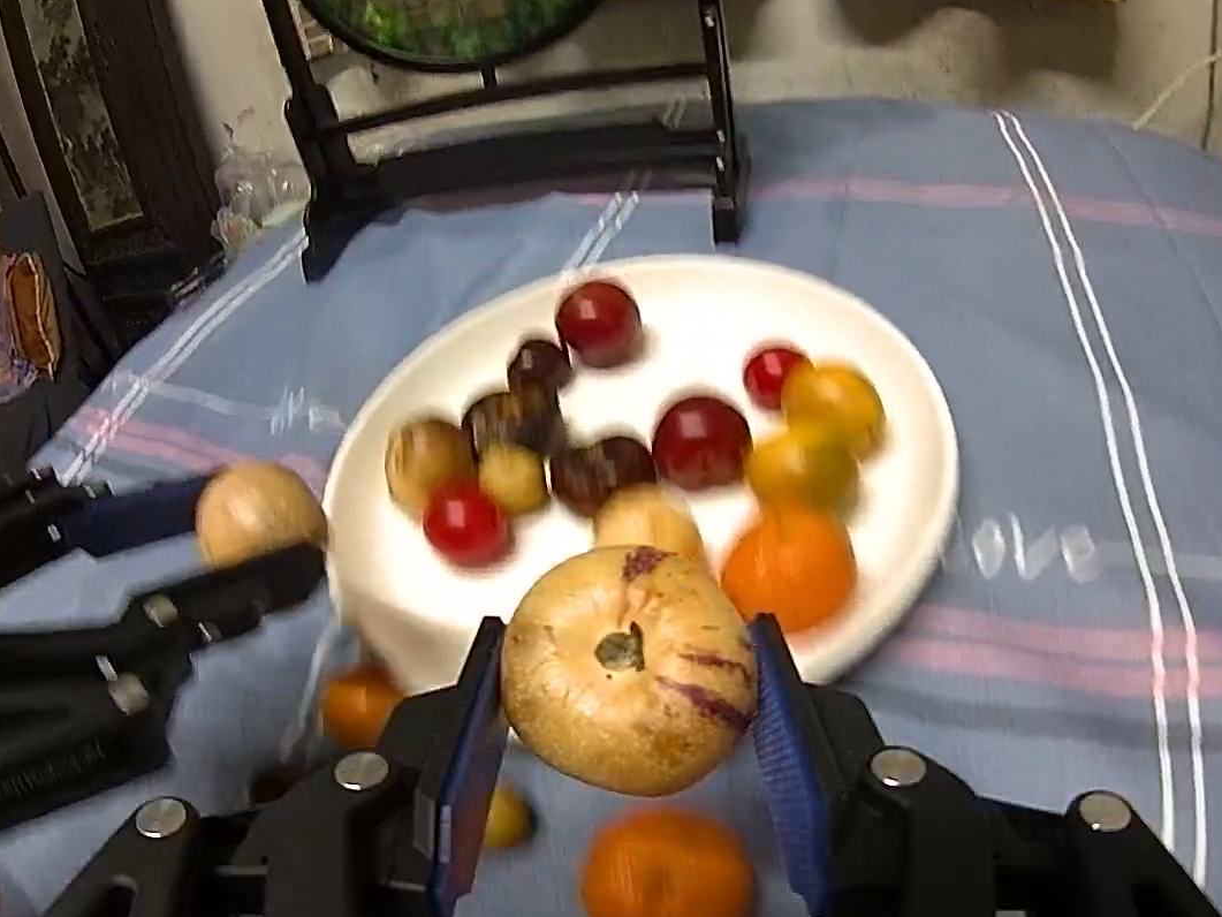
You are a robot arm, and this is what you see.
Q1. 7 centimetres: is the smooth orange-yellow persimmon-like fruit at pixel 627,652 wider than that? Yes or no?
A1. no

